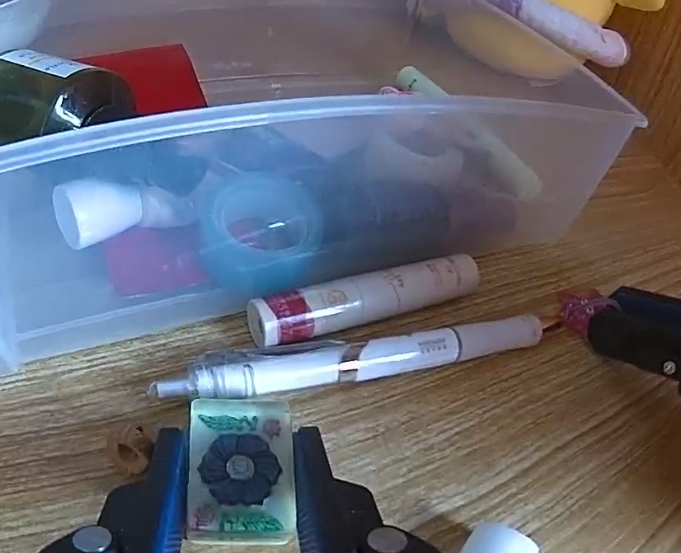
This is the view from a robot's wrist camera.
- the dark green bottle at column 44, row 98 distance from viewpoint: 12.7 cm.
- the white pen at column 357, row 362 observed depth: 14.4 cm.
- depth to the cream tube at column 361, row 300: 15.5 cm.
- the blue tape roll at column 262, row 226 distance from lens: 12.8 cm.
